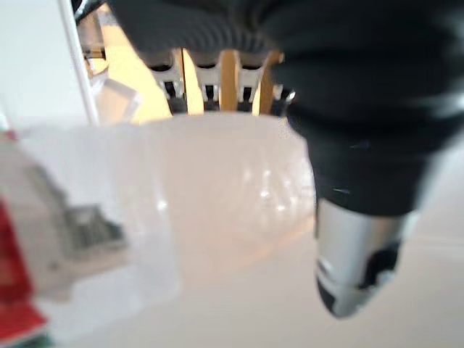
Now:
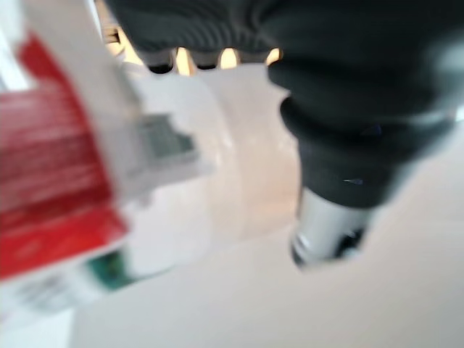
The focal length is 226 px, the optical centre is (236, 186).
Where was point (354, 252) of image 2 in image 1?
moved
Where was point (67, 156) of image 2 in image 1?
moved
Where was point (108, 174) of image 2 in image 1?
moved
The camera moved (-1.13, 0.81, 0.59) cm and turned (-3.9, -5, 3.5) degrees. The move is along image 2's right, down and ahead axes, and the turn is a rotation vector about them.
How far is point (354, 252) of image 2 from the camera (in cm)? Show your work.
In image 1: it moved, so can't triangulate
Estimated depth ≈ 9.3 cm
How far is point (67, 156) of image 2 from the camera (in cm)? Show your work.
In image 1: it moved, so can't triangulate
Estimated depth ≈ 6.0 cm
